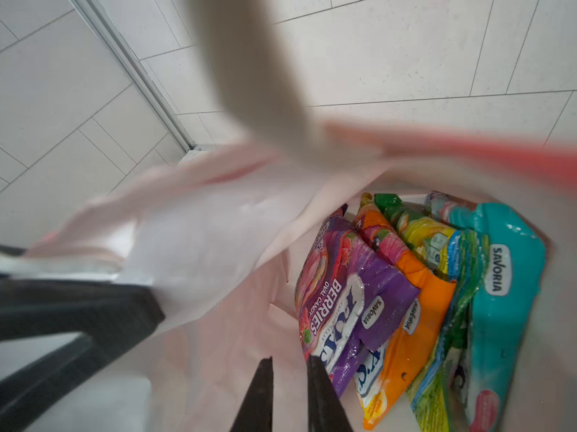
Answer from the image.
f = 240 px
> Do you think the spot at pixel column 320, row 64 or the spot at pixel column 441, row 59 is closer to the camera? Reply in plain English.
Going with the spot at pixel column 441, row 59.
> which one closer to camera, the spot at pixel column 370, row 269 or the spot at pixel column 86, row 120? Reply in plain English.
The spot at pixel column 370, row 269 is closest.
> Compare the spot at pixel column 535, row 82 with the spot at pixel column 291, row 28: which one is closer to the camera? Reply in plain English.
the spot at pixel column 535, row 82
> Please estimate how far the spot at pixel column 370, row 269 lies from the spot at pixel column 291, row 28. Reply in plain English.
~36.4 centimetres
